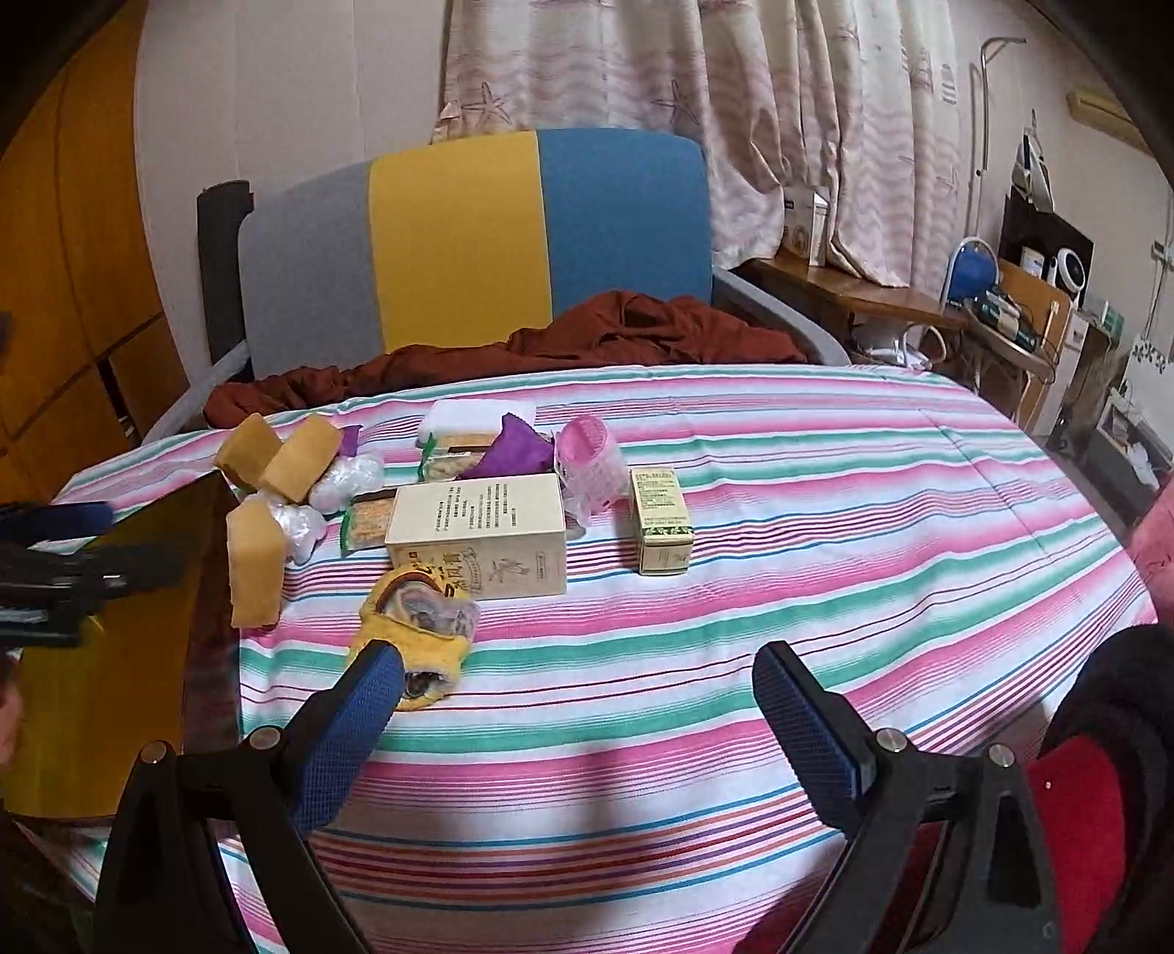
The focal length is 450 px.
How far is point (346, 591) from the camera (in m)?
0.262
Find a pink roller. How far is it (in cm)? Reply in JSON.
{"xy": [591, 459], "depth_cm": 26.5}
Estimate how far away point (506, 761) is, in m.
0.185
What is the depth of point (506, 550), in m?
0.236
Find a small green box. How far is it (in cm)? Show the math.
Location: (660, 528)
Endpoints: (635, 523), (689, 518)
Size in the image = sqrt((689 - 635)^2 + (523 - 518)^2) = 54 px
Actual size ≈ 3.3 cm
Depth = focal length * actual size / size in the image = 450 * 3.3 / 54 = 27.5 cm
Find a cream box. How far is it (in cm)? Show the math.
Location: (477, 535)
Endpoints: (385, 545), (565, 533)
Size in the image = sqrt((565 - 385)^2 + (545 - 533)^2) = 180 px
Actual size ≈ 9.6 cm
Depth = focal length * actual size / size in the image = 450 * 9.6 / 180 = 24.0 cm
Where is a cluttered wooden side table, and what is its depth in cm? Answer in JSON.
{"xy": [916, 307], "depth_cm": 78.5}
